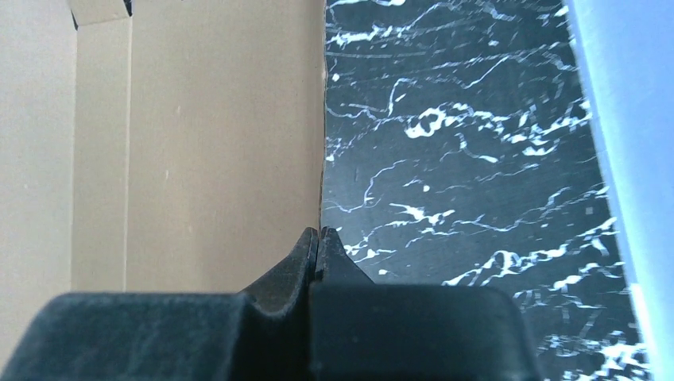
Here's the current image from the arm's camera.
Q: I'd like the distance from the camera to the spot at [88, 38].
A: 266 millimetres.
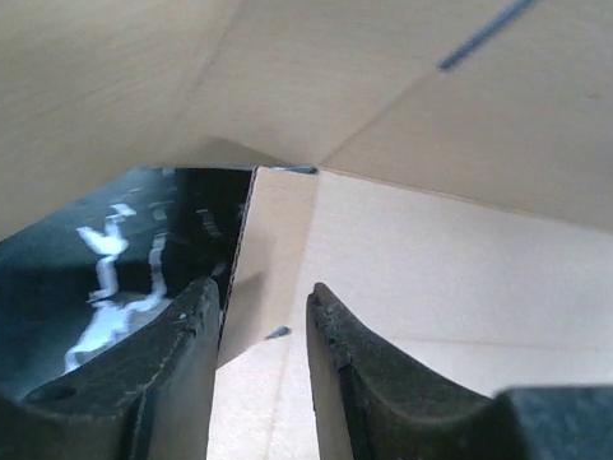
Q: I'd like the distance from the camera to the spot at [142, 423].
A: 63 millimetres.
